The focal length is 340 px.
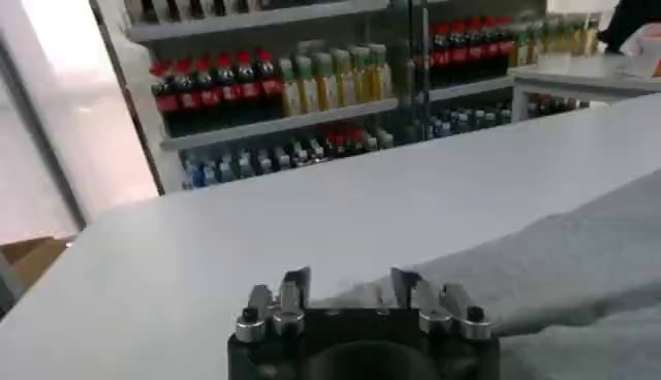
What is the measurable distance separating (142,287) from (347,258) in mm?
196

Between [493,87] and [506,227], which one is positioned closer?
[506,227]

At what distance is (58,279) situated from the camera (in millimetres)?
351

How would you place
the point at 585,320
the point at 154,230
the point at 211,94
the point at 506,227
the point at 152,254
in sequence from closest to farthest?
1. the point at 585,320
2. the point at 506,227
3. the point at 152,254
4. the point at 154,230
5. the point at 211,94

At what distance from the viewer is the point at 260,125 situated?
48.05 inches

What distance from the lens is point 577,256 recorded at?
283 mm

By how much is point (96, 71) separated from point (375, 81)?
1.32 meters

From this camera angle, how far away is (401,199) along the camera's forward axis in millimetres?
417

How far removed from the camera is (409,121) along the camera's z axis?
4.308 ft

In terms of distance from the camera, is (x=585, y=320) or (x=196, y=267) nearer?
(x=585, y=320)

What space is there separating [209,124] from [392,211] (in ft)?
3.33

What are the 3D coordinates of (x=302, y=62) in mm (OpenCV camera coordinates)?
(-107, -480, 1239)

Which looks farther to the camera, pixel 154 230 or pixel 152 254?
pixel 154 230

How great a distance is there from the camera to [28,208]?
1.75 m

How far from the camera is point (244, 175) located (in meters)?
1.30

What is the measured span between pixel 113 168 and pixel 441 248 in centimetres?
192.5

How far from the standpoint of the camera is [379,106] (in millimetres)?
1314

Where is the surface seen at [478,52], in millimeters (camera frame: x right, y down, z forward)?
(594, -573, 1366)

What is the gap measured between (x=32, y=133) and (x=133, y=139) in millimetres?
431

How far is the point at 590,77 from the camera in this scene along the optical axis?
3.132ft

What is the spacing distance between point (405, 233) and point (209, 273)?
19.8cm

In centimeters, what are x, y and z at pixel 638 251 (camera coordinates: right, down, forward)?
(25.2, 4.7, 27.8)

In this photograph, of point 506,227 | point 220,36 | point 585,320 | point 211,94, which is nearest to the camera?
point 585,320
